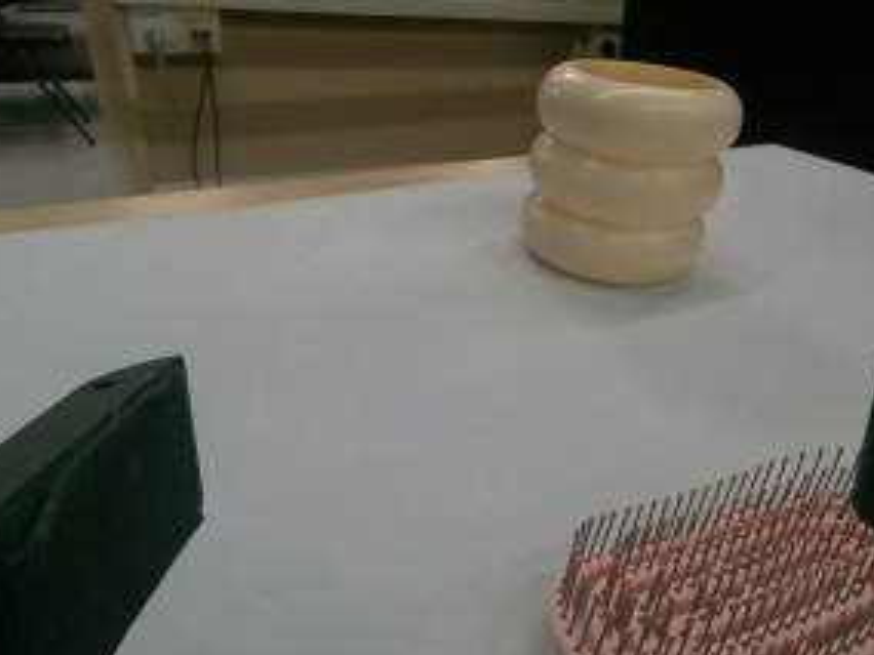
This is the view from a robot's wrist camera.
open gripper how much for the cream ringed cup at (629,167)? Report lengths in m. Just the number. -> 0.10
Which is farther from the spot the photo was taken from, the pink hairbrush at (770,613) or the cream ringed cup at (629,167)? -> cream ringed cup
